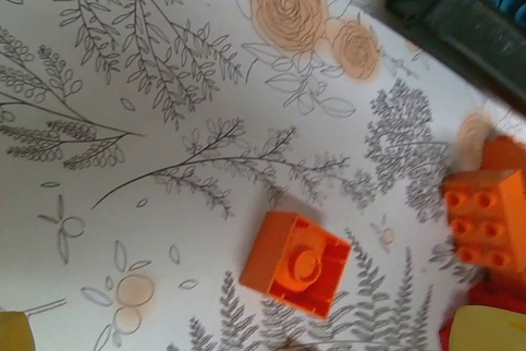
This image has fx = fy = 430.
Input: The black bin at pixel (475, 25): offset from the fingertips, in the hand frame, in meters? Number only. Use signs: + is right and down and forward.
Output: [+0.102, -0.050, +0.121]
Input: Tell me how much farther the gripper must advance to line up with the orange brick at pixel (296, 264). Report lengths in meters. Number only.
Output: 0.058
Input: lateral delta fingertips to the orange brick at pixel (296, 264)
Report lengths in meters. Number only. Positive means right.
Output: +0.021
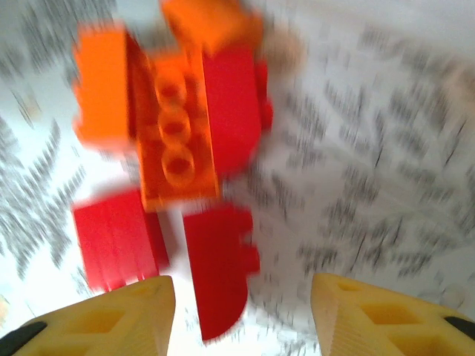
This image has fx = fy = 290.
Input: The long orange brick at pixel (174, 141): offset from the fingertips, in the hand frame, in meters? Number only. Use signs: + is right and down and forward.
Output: [-0.027, -0.036, +0.043]
